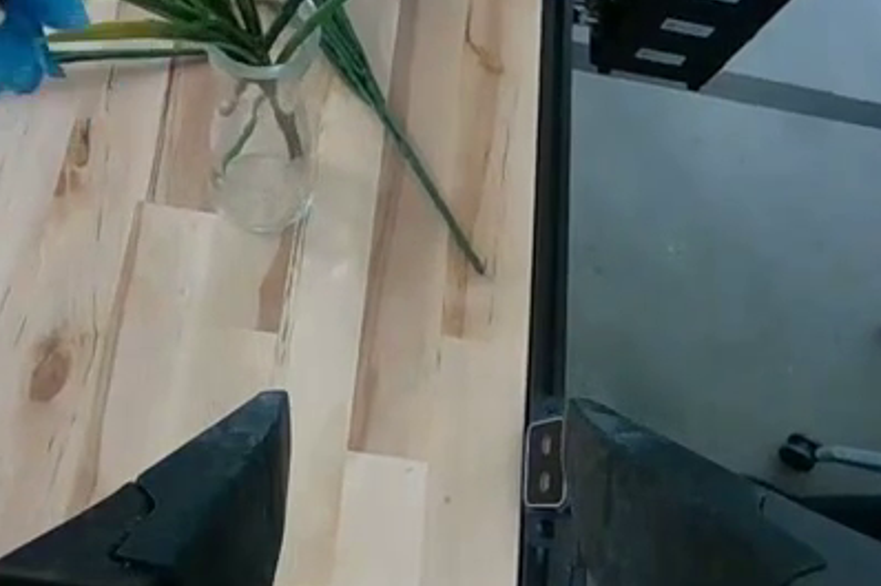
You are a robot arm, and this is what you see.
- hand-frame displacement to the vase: 5 cm to the left, 4 cm up and 21 cm forward
